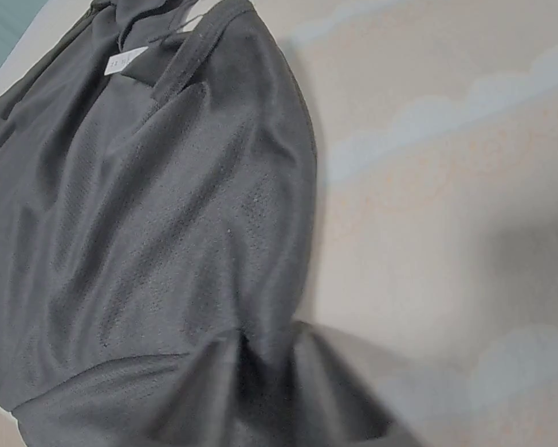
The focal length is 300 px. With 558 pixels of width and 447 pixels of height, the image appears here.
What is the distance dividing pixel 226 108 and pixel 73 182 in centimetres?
13.8

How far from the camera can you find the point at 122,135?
0.606 ft

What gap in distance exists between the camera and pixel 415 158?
0.290ft

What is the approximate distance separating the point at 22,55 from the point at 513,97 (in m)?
0.893

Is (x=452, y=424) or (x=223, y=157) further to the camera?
(x=223, y=157)

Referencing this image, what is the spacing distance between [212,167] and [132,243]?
0.062m

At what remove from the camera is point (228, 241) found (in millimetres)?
134

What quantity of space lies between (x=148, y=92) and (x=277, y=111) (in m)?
0.112

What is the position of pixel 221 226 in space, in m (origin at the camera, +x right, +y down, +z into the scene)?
(-0.027, 0.002, 0.138)

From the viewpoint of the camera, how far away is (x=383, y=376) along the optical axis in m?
0.075

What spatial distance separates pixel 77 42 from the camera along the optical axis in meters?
0.256

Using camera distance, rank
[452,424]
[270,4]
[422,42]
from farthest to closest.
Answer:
[270,4], [422,42], [452,424]

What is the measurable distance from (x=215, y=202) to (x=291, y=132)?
5.0 centimetres

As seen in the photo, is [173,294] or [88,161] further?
[88,161]

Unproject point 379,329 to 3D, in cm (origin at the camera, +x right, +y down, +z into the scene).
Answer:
(2.7, 2.9, 7.9)

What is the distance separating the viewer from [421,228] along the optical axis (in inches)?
3.23

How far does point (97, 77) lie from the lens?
0.187m

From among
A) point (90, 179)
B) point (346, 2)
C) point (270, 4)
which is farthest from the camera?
point (90, 179)

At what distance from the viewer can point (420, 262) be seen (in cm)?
8.0

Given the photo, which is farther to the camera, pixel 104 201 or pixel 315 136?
pixel 104 201

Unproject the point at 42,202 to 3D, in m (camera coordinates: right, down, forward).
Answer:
(-0.202, -0.012, 0.210)

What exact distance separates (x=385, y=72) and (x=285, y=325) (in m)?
0.105

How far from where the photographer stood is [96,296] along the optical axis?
15.5cm
